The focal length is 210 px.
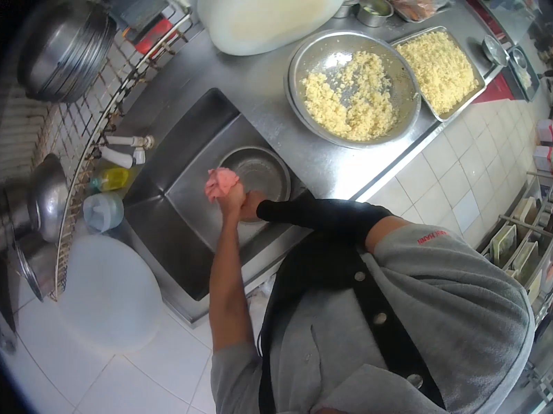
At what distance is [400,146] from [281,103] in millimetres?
390

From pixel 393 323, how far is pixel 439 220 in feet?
5.70

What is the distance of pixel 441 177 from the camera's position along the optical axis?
1340 mm

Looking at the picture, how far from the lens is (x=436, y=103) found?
485 mm

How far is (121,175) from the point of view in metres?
0.64

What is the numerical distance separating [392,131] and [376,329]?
495 millimetres

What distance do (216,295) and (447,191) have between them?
1.83m

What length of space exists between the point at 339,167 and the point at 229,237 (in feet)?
1.20

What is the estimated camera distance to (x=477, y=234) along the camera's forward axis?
1361 millimetres

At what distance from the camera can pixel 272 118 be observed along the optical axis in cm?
58.8

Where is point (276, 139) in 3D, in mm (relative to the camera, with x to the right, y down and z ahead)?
(-2, -197, 599)

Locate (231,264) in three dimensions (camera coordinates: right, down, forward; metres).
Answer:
(-0.096, 0.120, 0.432)

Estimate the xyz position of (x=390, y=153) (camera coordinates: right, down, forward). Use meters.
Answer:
(0.346, -0.167, 0.573)

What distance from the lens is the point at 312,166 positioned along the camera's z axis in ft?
1.98

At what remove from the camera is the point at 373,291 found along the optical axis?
21.1 cm

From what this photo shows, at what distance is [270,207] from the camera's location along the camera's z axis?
567 mm

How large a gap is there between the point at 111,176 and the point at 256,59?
65.3 centimetres

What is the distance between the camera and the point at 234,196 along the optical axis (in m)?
0.58
